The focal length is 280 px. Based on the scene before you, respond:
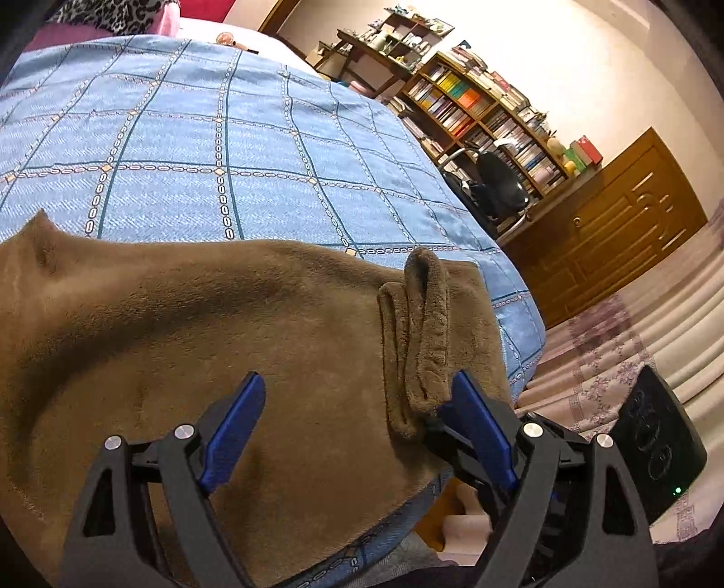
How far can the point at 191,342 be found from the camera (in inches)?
5.13

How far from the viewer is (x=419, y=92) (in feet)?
6.564

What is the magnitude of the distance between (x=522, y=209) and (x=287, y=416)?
1.839 m

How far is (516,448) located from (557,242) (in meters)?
2.262

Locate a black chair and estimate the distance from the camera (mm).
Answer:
(498, 186), 1481 mm

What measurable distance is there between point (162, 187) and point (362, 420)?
0.264 meters

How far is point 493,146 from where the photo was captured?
5.527 feet

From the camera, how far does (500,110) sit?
1.592 metres

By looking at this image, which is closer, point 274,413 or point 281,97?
point 274,413

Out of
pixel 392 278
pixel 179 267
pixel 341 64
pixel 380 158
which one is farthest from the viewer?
pixel 341 64

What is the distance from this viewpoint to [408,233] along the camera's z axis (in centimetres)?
40.9

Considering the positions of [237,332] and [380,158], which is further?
[380,158]

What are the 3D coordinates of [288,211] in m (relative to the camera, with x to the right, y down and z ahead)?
(-0.076, -0.094, 0.282)

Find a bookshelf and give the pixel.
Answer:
(489,113)

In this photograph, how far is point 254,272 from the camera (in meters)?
0.163

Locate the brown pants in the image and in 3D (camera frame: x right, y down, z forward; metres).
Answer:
[204, 326], at (-0.085, 0.015, 0.137)

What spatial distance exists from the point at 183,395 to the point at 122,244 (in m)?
0.098

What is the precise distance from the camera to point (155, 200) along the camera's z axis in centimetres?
18.7

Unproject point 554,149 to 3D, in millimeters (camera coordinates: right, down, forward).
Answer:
(1396, -1067, 1407)

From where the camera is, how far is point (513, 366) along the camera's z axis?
381 mm
